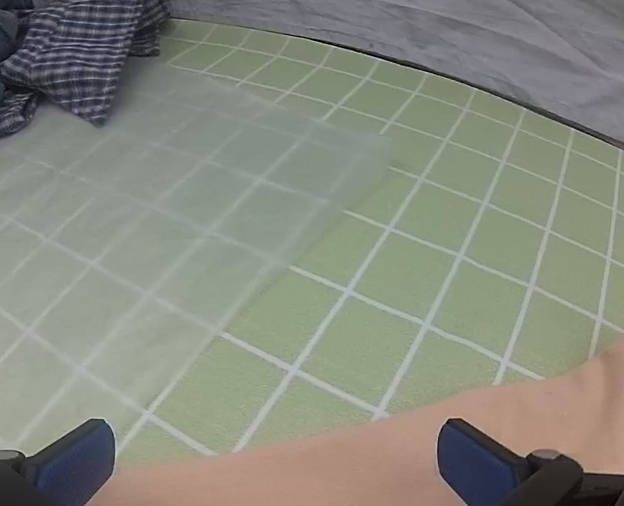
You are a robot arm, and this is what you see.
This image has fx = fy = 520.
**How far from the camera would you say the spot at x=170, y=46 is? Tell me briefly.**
The spot at x=170, y=46 sits about 415 mm away.

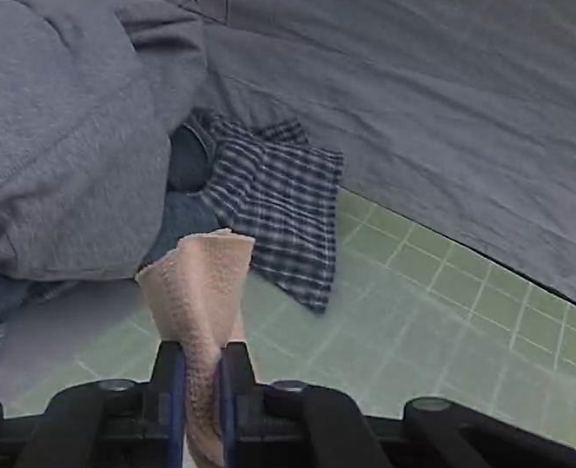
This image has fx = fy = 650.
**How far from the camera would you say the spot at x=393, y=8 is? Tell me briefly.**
The spot at x=393, y=8 sits about 546 mm away.

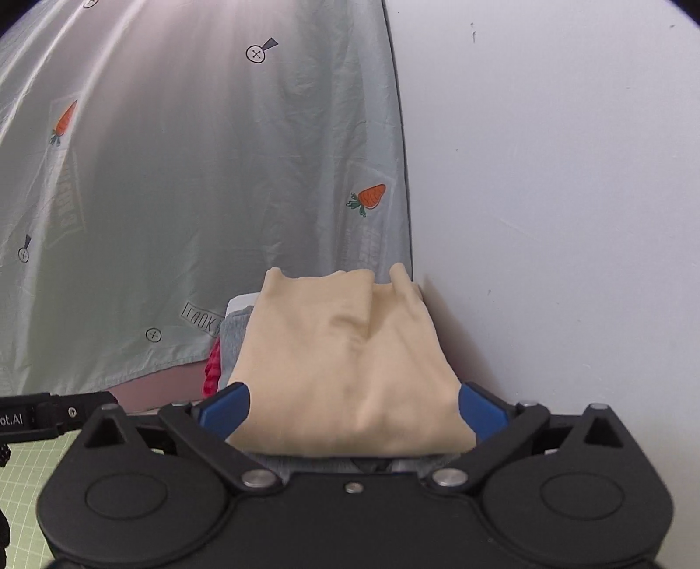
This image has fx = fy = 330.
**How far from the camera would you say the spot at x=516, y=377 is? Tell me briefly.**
The spot at x=516, y=377 sits about 247 mm away.

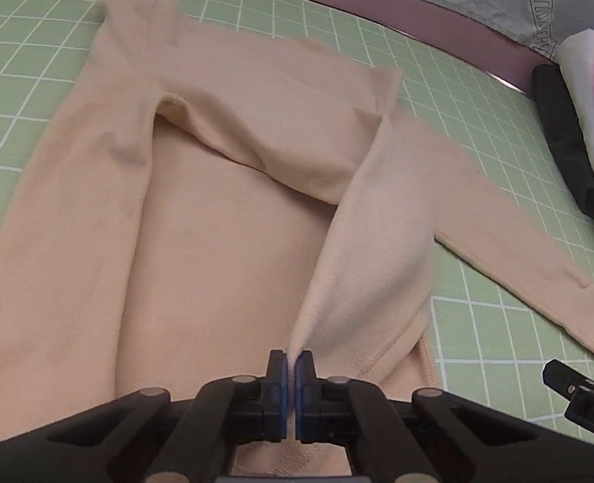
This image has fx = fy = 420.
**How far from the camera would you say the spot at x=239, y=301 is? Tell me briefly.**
The spot at x=239, y=301 sits about 226 mm away.

